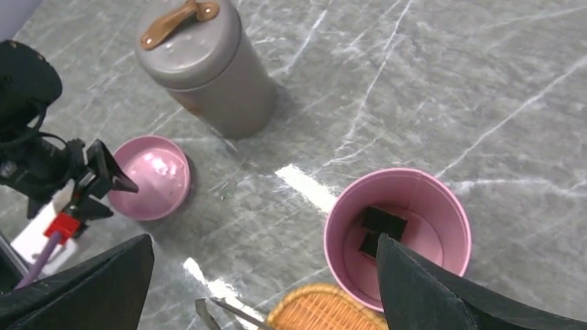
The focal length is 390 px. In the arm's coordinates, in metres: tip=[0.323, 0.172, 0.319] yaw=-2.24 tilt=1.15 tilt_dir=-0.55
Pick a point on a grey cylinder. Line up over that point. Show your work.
Grey cylinder: at (205, 62)
Where the gripper would land: (333, 274)
Error right in the picture ≈ -0.105 m
Error up in the picture ≈ 0.192 m
Picture right, in the arm's axes = (cos(yaw), sin(yaw)) = (cos(-2.24), sin(-2.24)) = (-0.620, -0.784)
Picture up, in the arm's axes = (-sin(yaw), cos(yaw)) = (0.784, -0.620)
Move = error right × picture right + error up × picture up = -0.105 × (-0.620, -0.784) + 0.192 × (0.784, -0.620) = (0.216, -0.037) m
Target = tip + move = (0.323, 0.172) + (0.216, -0.037) = (0.539, 0.135) m
Distance to move = √(0.216² + (-0.037)²) = 0.219 m
Lined up before the move (within 0.02 m)? 0.219 ≥ 0.02, so no
